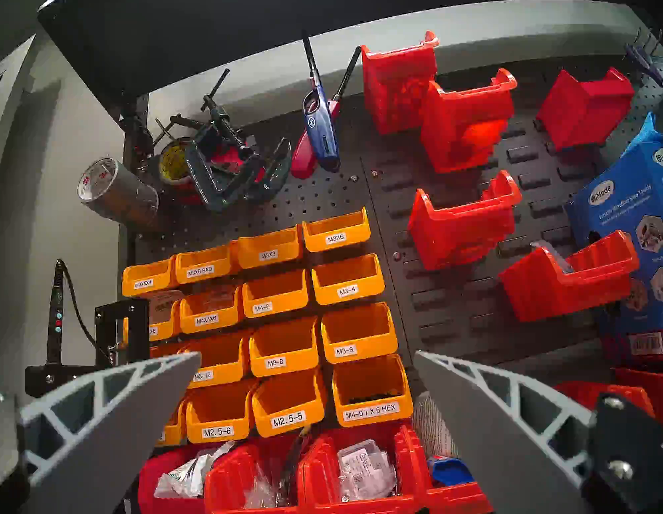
Question: Of pixel 106,96 and pixel 299,363, is the latter farther from the camera? Answer yes or no.
Answer: No

Question: Is pixel 484,429 in excess of 4 cm from the lens? Answer yes or no.
Answer: Yes

Question: Is pixel 106,186 nearer to the camera than pixel 34,305, or the other way round? Tell me briefly.
Answer: It looks like pixel 106,186 is nearer.

Question: What depth would a depth sensor at the camera report for pixel 147,330, in centimetres? Tell me briefly.
Answer: Estimated at 41.1 cm.

Question: What depth does the camera see pixel 49,169 at, in centimetres? Tell me briefly.
Answer: Approximately 87.2 cm.

Question: how far is pixel 147,330 from pixel 106,186 in real life
[centimetres] Tell me briefly.
Answer: Approximately 25.0 cm.

